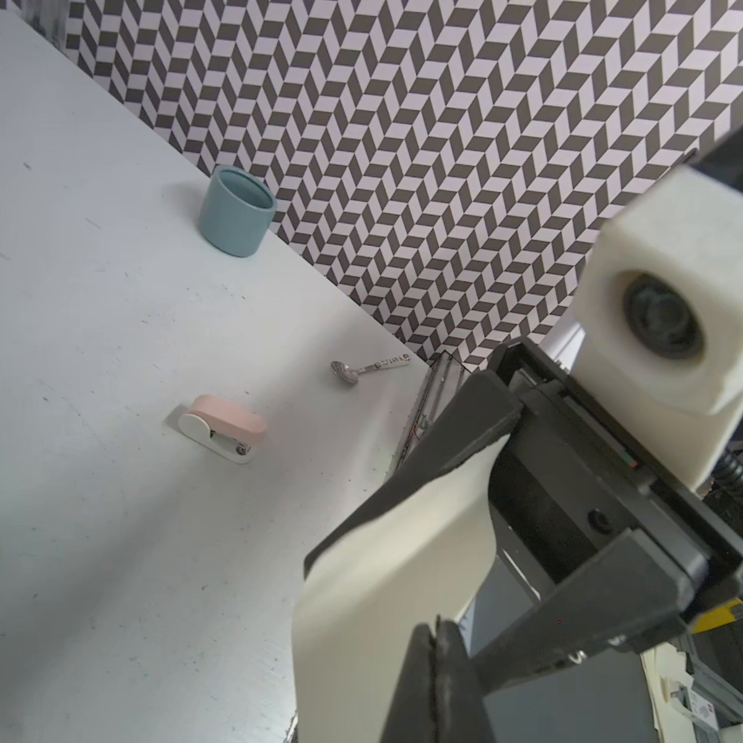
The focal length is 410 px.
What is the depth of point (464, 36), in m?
0.521
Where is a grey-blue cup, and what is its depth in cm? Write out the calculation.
Location: (239, 199)
Edge pixels: (221, 250), (251, 174)
Span in the image = sqrt((251 - 221)^2 + (250 - 174)^2) = 82 px
Actual span: about 10.2 cm
Distance = focal length * actual span / span in the image = 410 * 10.2 / 82 = 51.0 cm
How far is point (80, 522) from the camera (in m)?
0.277
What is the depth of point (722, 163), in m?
0.074
